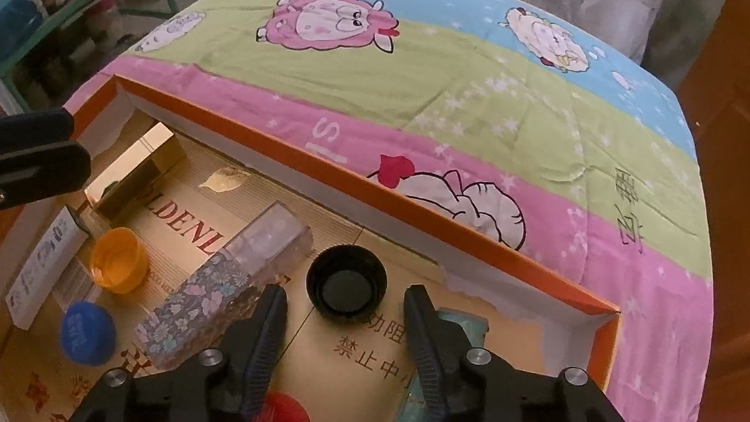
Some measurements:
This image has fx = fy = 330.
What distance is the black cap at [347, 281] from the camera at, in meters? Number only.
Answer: 0.125
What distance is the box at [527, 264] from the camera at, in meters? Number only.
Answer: 0.104
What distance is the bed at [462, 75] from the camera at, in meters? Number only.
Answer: 0.201
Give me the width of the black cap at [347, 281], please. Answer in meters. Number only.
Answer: 0.030
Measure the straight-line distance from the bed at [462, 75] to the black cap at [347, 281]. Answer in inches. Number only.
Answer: 6.3
